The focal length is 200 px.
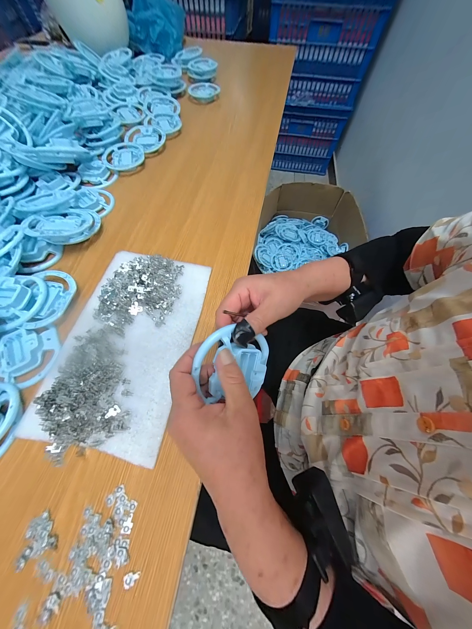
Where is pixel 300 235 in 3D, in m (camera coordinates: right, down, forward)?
(0.356, -0.433, 1.105)

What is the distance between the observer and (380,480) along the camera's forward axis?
183mm

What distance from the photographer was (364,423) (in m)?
0.217

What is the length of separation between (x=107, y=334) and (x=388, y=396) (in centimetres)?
37.0

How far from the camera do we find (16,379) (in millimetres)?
292

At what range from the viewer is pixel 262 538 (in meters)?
0.152

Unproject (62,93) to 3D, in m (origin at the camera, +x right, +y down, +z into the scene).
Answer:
(-0.528, -0.671, 0.611)

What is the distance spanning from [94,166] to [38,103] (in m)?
0.241

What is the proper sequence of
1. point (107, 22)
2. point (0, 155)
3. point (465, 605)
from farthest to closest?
point (107, 22) → point (0, 155) → point (465, 605)

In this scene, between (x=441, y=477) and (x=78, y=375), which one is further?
(x=78, y=375)

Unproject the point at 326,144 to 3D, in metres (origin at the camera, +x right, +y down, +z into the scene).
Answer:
(0.705, -1.320, 1.564)

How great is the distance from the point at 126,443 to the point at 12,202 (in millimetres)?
528

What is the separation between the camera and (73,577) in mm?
213

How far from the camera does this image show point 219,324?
0.765 feet

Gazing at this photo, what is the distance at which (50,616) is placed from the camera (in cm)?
20.0

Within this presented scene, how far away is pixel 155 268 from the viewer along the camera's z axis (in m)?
0.357

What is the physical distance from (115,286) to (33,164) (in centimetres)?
37.9

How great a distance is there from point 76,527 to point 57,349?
225 millimetres

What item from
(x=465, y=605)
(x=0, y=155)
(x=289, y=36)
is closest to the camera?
(x=465, y=605)

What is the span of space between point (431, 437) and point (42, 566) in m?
0.405

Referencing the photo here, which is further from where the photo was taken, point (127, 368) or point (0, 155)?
point (0, 155)

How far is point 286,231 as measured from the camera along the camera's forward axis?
1.086 metres

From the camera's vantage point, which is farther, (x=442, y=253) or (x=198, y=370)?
(x=442, y=253)
